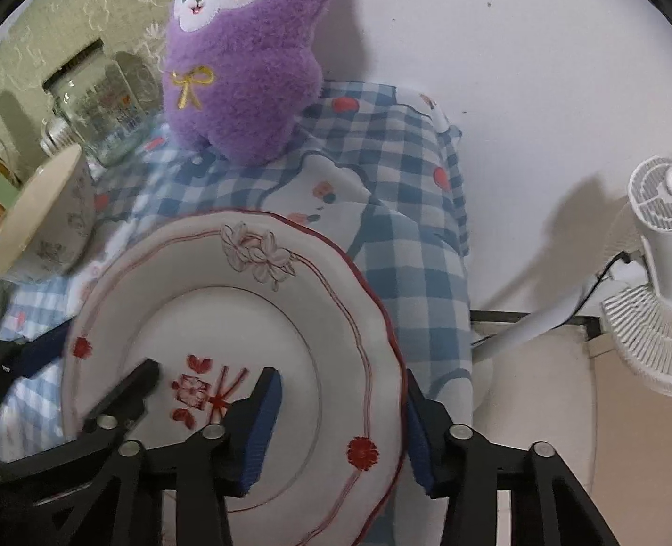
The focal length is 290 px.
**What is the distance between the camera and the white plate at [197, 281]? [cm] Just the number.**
14.0

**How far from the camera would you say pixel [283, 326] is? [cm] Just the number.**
13.0

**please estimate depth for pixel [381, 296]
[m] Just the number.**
0.136

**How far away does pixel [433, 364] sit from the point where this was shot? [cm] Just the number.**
11.7

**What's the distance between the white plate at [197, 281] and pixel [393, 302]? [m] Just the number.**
0.100

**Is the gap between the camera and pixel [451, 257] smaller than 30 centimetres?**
yes

